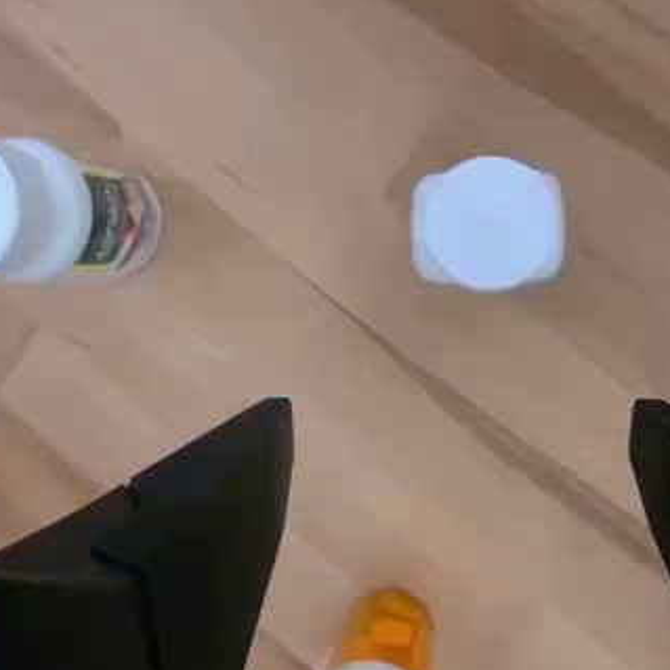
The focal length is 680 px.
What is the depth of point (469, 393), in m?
0.287
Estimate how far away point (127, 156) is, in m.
0.293
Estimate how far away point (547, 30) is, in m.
0.274
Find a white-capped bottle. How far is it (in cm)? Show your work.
Position in the image: (488, 223)
Endpoints: (488, 156), (488, 292)
Size in pixels = 292 - 156 = 136 px
True size ~ 4.0 cm
Depth = focal length * true size / size in pixels = 680 * 4.0 / 136 = 20.0 cm
